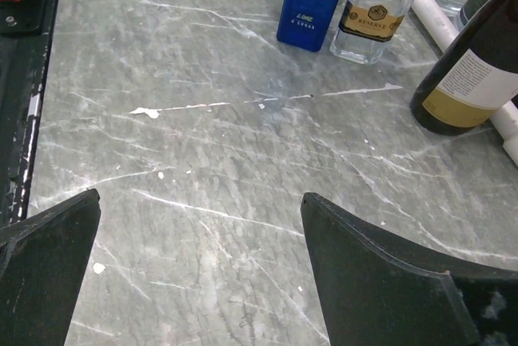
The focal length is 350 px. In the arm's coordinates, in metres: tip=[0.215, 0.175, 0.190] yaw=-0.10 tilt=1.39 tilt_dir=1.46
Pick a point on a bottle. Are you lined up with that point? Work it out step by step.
Bottle: at (491, 61)
Spot straight below the gripper: (203, 281)
Offset right in the picture ≈ 0.249 m
Offset up in the picture ≈ 0.162 m
Picture right, in the arm's axes = (cos(yaw), sin(yaw)) = (cos(-0.10), sin(-0.10)) = (0.995, -0.100)
Picture up, in the arm's axes = (-sin(yaw), cos(yaw)) = (0.100, 0.995)
Move = offset right × picture right + offset up × picture up = 0.249 × (0.995, -0.100) + 0.162 × (0.100, 0.995) = (0.264, 0.136) m
Goal = tip + move = (0.215, 0.175) + (0.264, 0.136) = (0.479, 0.311) m
Length of the move = √(0.264² + 0.136²) = 0.297 m
Lined up (within 0.02 m)? 0.297 ≥ 0.02, so no
